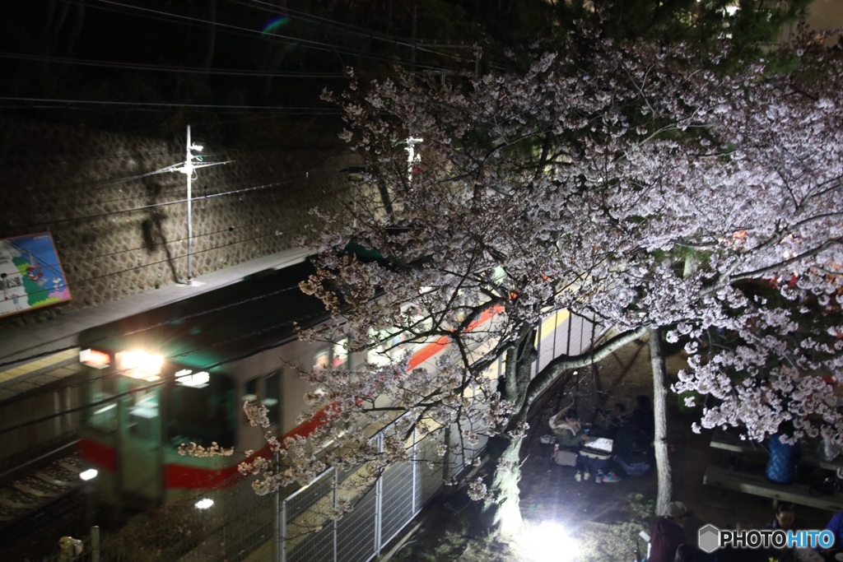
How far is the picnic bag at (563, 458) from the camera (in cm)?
940.6
